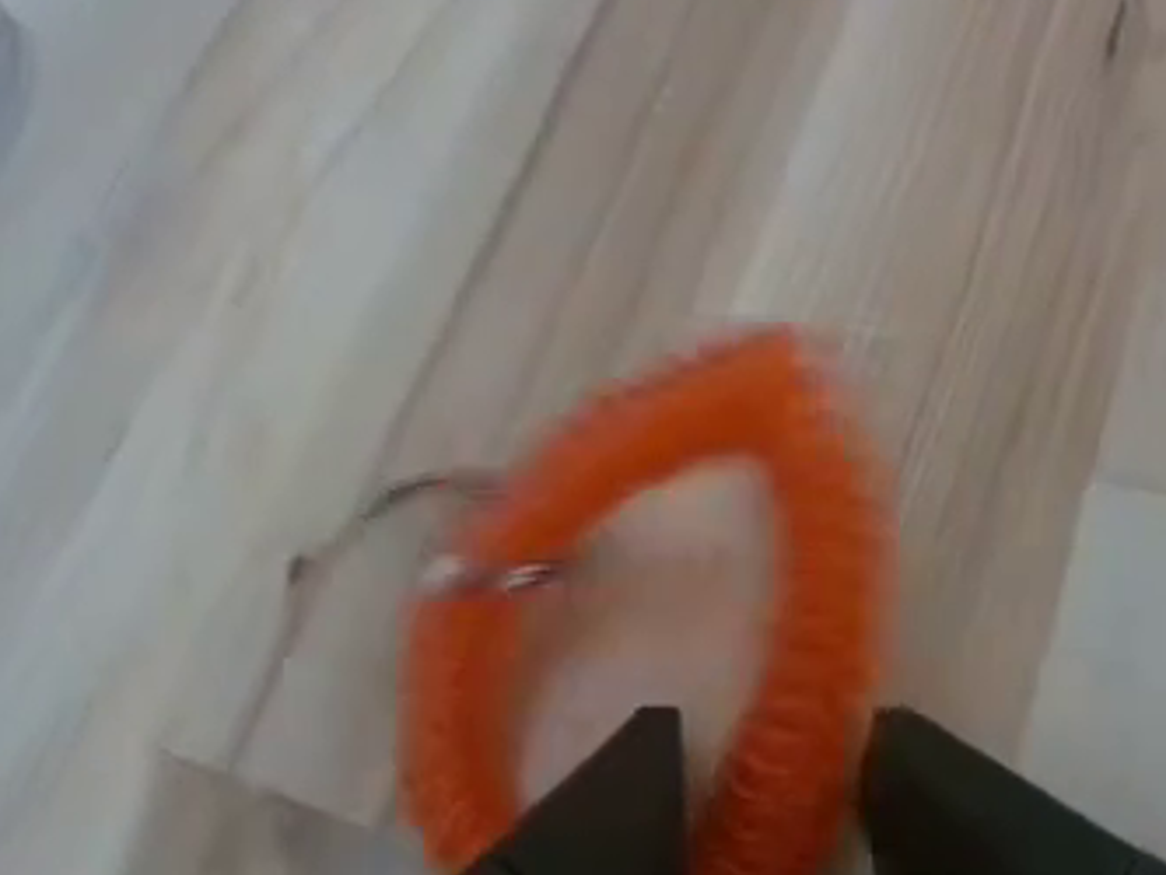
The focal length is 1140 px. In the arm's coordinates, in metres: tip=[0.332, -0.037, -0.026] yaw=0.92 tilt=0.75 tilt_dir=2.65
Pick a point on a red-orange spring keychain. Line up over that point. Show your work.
Red-orange spring keychain: at (677, 635)
Going straight down, the gripper lands at: (788, 768)
Offset right in the image ≈ -0.008 m
Offset up in the image ≈ 0.009 m
Image right, in the arm's axes = (cos(yaw), sin(yaw)) = (cos(0.92), sin(0.92)) = (0.606, 0.796)
Image up, in the arm's axes = (-sin(yaw), cos(yaw)) = (-0.796, 0.606)
Move = offset right × image right + offset up × image up = -0.008 × (0.606, 0.796) + 0.009 × (-0.796, 0.606) = (-0.012, -0.001) m
Goal = tip + move = (0.332, -0.037) + (-0.012, -0.001) = (0.320, -0.038) m
Length of the move = √((-0.012)² + (-0.001)²) = 0.012 m
Lined up before moving (within 0.02 m)? 0.012 < 0.02, so yes
